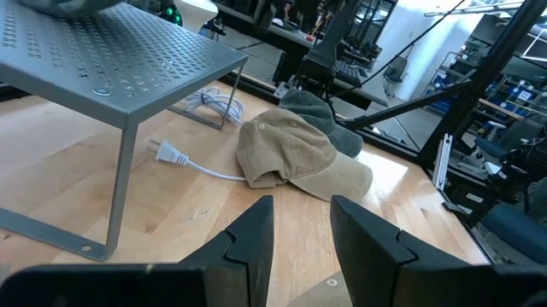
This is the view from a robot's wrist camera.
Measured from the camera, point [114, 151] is 337 millimetres away.
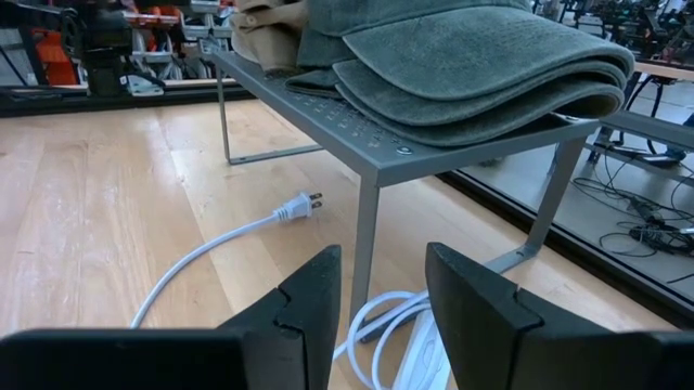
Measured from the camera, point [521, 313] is 63 millimetres away.
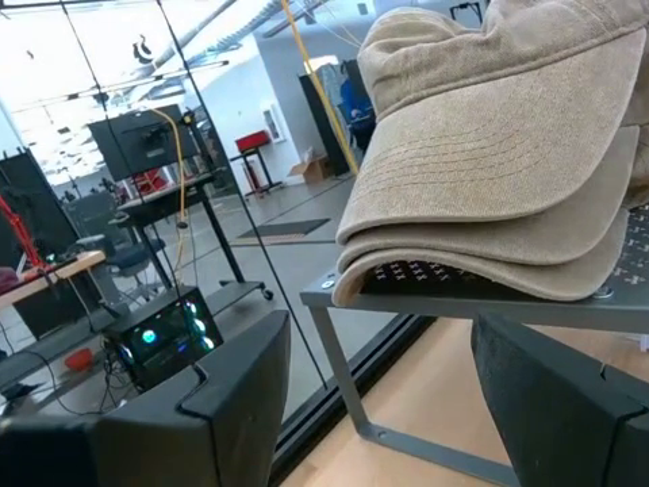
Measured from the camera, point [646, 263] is 196 millimetres away.
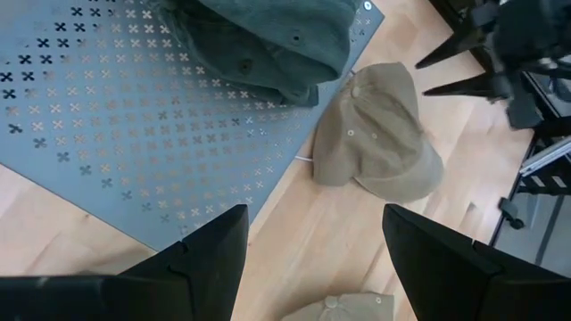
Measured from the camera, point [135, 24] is 219 millimetres away.
